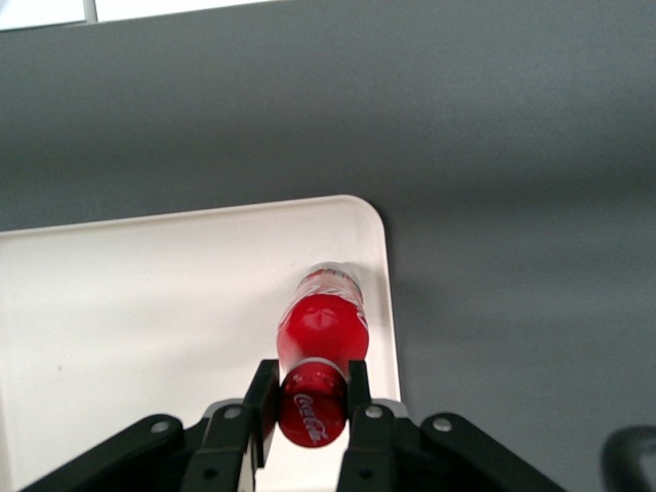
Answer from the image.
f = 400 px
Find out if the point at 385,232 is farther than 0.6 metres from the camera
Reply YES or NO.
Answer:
NO
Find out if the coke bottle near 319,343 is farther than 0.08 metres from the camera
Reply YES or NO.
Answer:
YES
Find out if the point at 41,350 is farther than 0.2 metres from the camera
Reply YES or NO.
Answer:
YES
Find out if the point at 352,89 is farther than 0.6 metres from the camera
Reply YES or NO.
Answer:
NO
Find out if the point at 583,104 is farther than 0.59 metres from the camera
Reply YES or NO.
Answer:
NO
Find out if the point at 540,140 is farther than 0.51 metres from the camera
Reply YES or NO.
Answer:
NO
